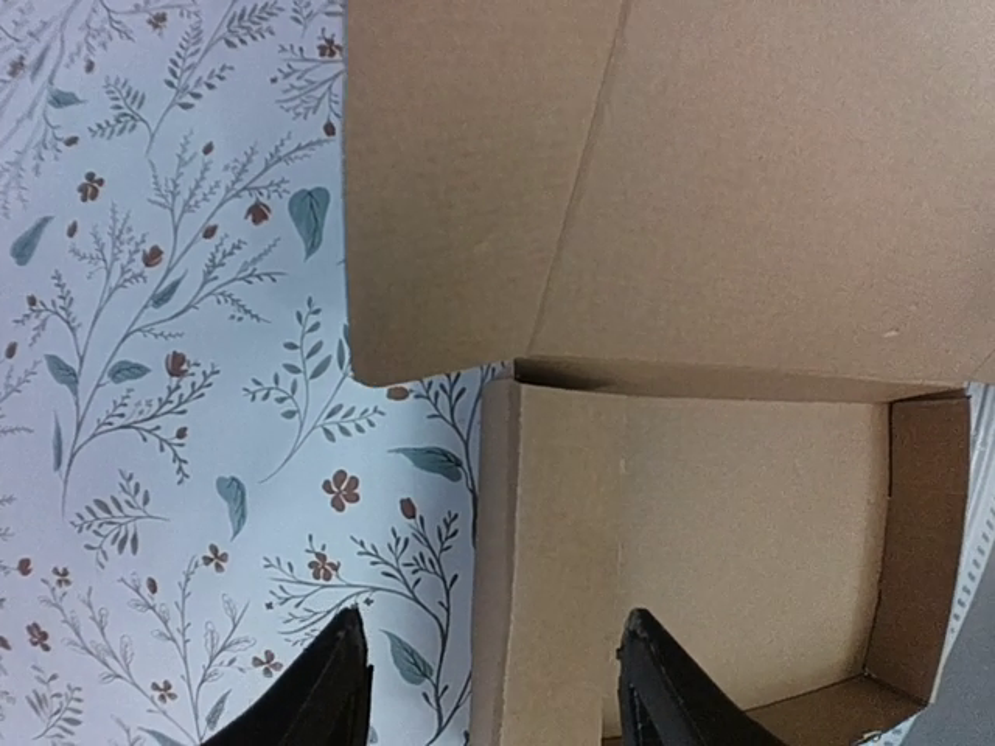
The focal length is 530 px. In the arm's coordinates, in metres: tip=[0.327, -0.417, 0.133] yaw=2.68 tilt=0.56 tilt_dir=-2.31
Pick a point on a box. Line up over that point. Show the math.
Box: at (706, 210)
Going straight down, the gripper lands at: (443, 518)
Gap right in the image ≈ 0.055 m
Gap up in the image ≈ 0.094 m
Image right, in the arm's axes = (cos(yaw), sin(yaw)) = (cos(2.68), sin(2.68)) = (-0.895, 0.445)
Image up, in the arm's axes = (-sin(yaw), cos(yaw)) = (-0.445, -0.895)
Move = gap right * image right + gap up * image up = 0.055 * (-0.895, 0.445) + 0.094 * (-0.445, -0.895) = (-0.091, -0.060) m
Goal = tip + move = (0.327, -0.417) + (-0.091, -0.060) = (0.236, -0.477) m
Distance to move = sqrt((-0.091)^2 + (-0.060)^2) = 0.109 m
Lined up to begin with (within 0.02 m)? 0.109 >= 0.02, so no
